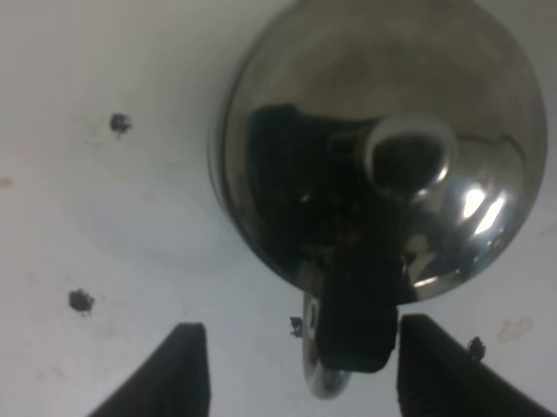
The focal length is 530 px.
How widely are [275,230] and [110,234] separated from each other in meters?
0.112

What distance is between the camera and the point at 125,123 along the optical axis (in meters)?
0.203

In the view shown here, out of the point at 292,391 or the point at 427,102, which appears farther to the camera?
the point at 292,391

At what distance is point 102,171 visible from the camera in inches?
8.02

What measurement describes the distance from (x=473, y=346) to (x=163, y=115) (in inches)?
6.04

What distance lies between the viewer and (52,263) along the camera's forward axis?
0.206m

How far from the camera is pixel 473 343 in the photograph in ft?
0.708

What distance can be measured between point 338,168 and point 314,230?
0.046 ft

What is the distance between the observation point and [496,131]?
110mm

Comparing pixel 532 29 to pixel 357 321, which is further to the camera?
pixel 532 29

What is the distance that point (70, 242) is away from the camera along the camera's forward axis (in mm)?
206

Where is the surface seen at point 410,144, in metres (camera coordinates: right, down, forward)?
(0.025, -0.013, 0.103)

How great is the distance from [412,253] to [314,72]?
0.142 feet

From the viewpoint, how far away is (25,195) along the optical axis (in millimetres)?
204

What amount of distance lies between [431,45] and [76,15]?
0.473ft

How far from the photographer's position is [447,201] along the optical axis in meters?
0.109

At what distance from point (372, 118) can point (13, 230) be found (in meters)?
0.157

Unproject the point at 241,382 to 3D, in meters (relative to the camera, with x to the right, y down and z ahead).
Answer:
(-0.016, 0.070, 0.214)

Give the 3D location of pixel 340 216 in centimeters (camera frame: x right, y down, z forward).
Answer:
(1.3, 0.2, 11.0)

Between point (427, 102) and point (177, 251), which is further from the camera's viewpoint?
point (177, 251)

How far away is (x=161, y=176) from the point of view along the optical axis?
20.5 cm
